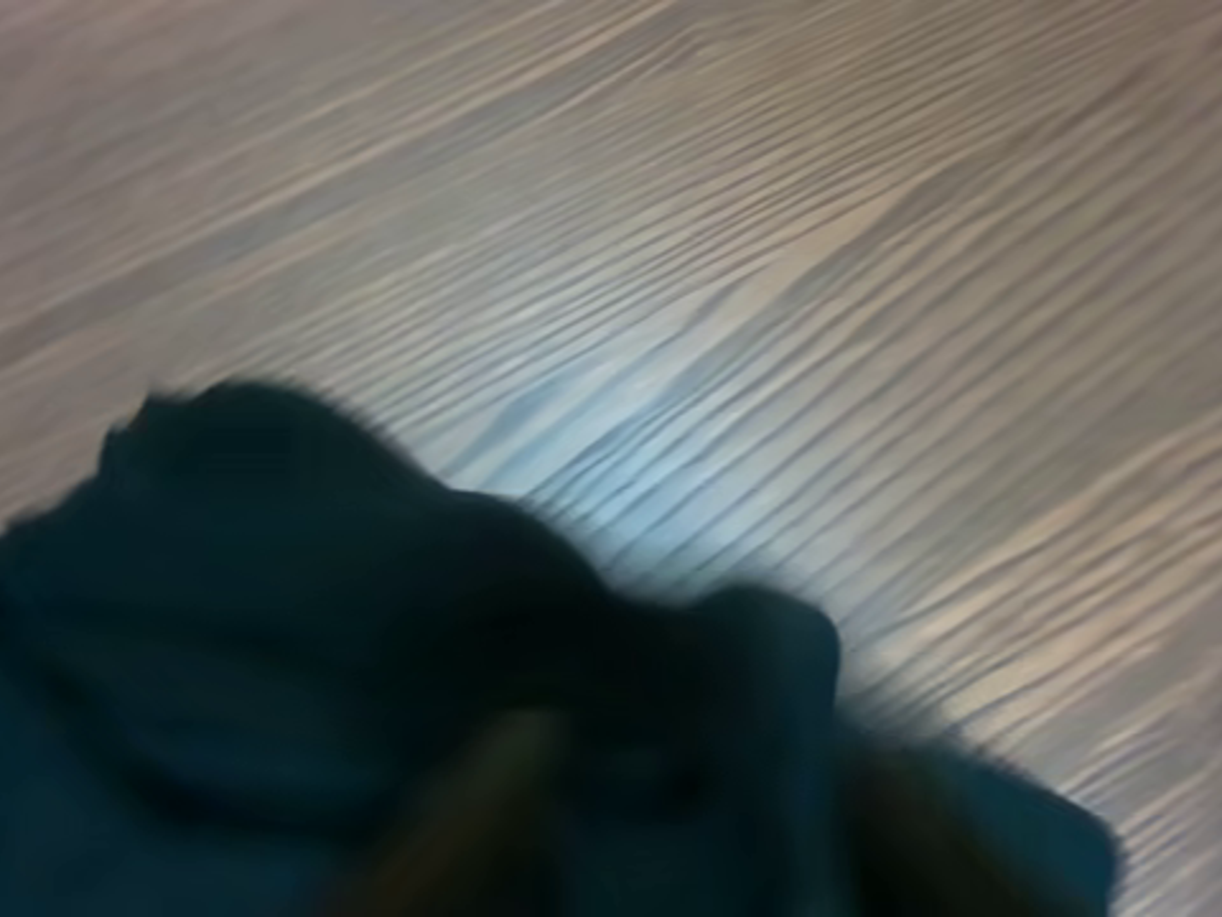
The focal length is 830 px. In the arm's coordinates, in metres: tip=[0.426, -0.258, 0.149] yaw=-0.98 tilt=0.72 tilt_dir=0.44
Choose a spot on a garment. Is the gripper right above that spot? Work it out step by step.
Garment: at (192, 666)
Going straight down, the gripper lands at: (625, 708)
Offset right in the picture ≈ -0.119 m
Offset up in the picture ≈ 0.010 m
Picture right, in the arm's axes = (cos(yaw), sin(yaw)) = (cos(-0.98), sin(-0.98)) = (0.557, -0.830)
Picture up, in the arm's axes = (-sin(yaw), cos(yaw)) = (0.830, 0.557)
Move = offset right × picture right + offset up × picture up = -0.119 × (0.557, -0.830) + 0.010 × (0.830, 0.557) = (-0.058, 0.104) m
Target = tip + move = (0.426, -0.258) + (-0.058, 0.104) = (0.368, -0.154) m
Distance to move = √((-0.058)² + 0.104²) = 0.119 m
Lined up (within 0.02 m)? 0.119 ≥ 0.02, so no
